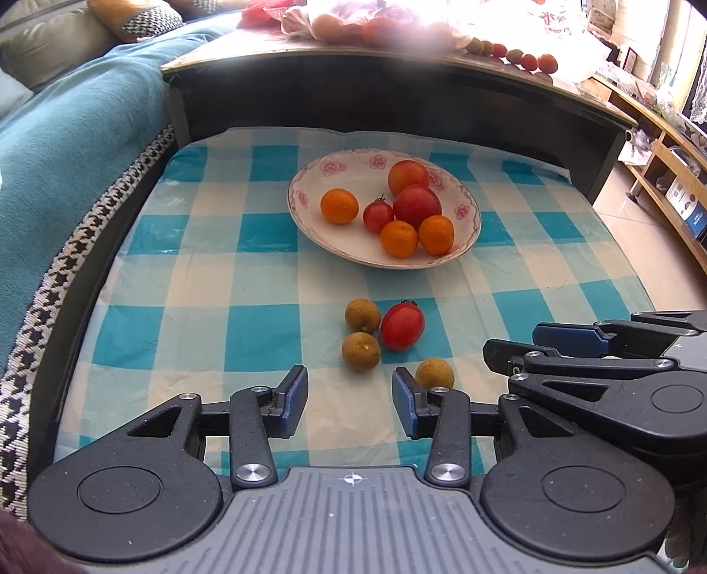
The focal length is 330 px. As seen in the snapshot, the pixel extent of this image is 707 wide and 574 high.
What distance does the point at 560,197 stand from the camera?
381 millimetres

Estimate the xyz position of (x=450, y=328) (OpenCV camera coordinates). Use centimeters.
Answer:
(7.8, 2.4, 25.7)

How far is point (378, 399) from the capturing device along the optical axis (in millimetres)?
218

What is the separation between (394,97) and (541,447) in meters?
0.382

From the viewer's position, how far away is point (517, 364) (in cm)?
14.0

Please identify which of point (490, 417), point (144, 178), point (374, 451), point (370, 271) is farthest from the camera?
point (144, 178)

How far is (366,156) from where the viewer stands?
35.4cm

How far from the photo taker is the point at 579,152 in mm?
387

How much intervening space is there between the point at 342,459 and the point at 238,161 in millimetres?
343

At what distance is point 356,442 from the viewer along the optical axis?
198 millimetres

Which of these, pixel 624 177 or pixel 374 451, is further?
pixel 624 177

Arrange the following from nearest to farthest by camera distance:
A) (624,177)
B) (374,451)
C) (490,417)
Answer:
(490,417), (374,451), (624,177)

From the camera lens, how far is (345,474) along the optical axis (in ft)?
0.202

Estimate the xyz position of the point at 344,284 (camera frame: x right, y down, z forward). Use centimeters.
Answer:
(-0.7, -1.2, 27.6)

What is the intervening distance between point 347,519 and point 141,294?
0.882ft

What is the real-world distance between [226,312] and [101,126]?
244 mm

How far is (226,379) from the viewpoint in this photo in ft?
0.704

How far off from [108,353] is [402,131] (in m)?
0.396

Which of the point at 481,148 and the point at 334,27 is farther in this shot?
the point at 481,148

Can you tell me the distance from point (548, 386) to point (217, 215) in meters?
0.320

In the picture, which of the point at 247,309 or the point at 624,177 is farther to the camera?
the point at 624,177

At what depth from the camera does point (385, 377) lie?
0.751 feet

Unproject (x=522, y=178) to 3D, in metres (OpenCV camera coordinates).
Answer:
(0.241, -0.172, 0.400)
